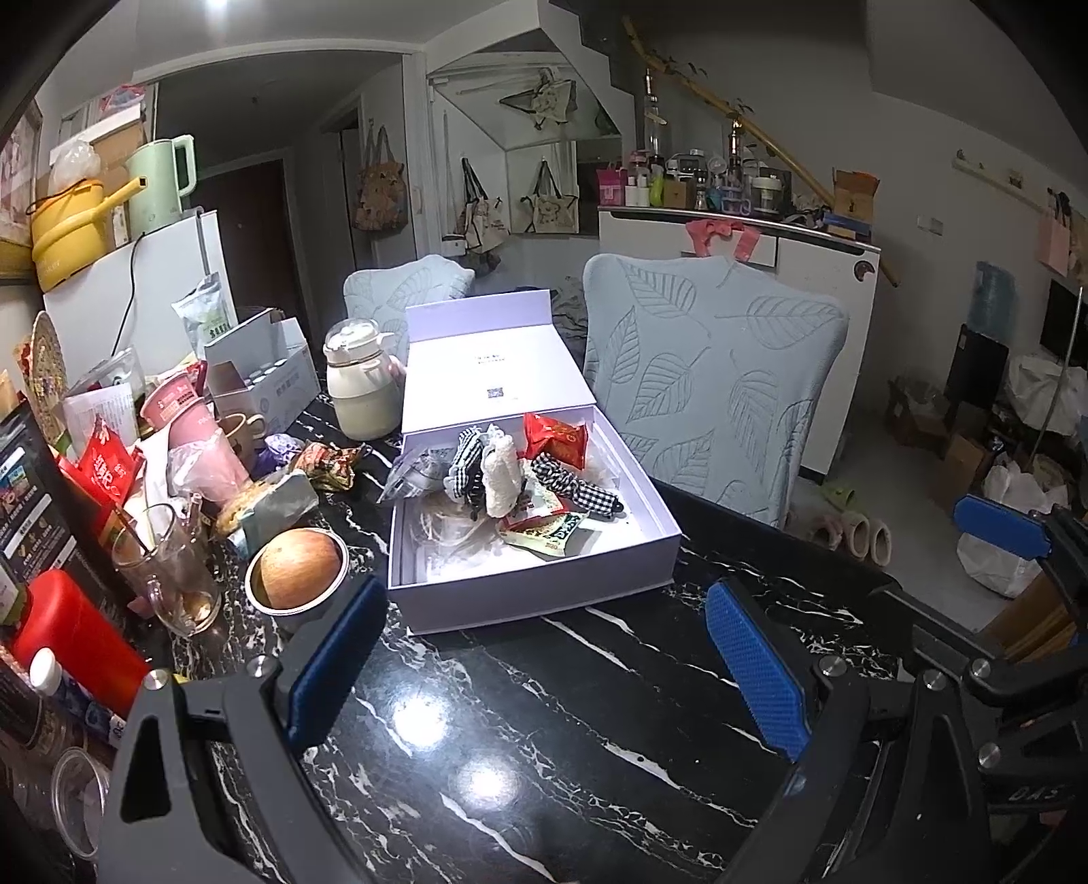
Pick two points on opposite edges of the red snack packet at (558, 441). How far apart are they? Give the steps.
Real size ≈ 6.2 cm
Edge pixels: (525, 434), (586, 448)
Size in pixels = √((586 − 525)² + (448 − 434)²) = 63 px
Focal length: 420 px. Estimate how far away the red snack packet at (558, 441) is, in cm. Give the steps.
Depth = focal length × real size ÷ size in pixels = 420 × 6.2 ÷ 63 = 41.3 cm
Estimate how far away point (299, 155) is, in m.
2.379
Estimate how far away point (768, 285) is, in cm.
55.1
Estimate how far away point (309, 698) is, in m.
0.064
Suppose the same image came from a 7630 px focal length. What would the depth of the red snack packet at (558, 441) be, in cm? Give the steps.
Depth = focal length × real size ÷ size in pixels = 7630 × 6.2 ÷ 63 = 750.9 cm
